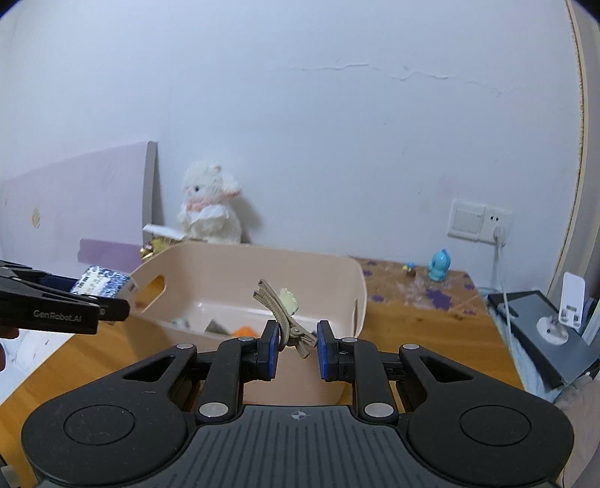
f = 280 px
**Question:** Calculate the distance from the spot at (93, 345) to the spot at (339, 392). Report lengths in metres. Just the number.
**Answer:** 0.389

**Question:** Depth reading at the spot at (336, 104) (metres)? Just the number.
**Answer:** 0.550

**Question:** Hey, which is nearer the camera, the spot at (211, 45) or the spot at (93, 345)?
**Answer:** spot at (93, 345)

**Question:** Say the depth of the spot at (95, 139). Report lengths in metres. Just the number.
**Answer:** 0.706

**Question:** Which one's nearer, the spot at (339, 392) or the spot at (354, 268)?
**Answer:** spot at (339, 392)

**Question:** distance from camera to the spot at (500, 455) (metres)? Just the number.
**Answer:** 0.035

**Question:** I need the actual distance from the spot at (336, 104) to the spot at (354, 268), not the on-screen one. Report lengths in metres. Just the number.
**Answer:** 0.400

